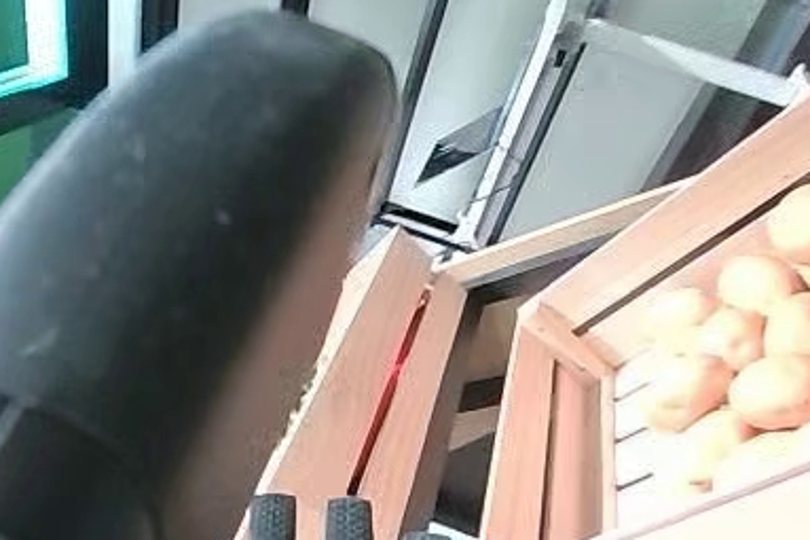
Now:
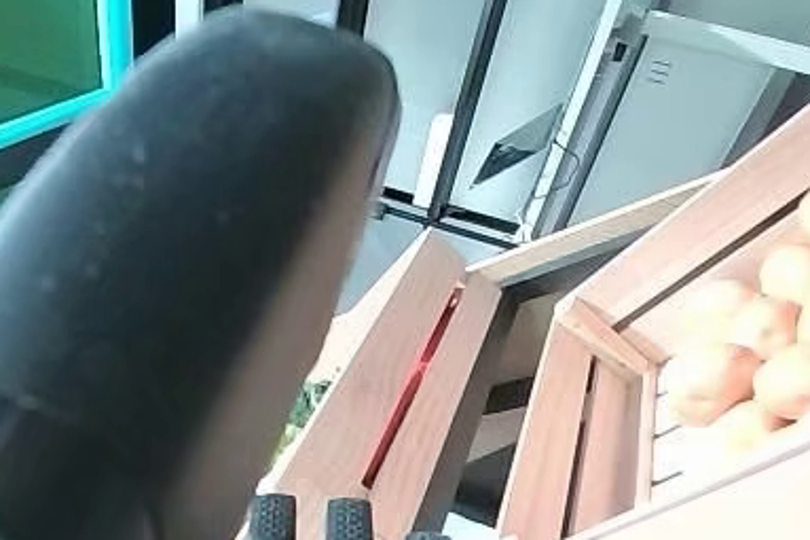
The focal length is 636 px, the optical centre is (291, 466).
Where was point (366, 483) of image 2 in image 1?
[353, 485]
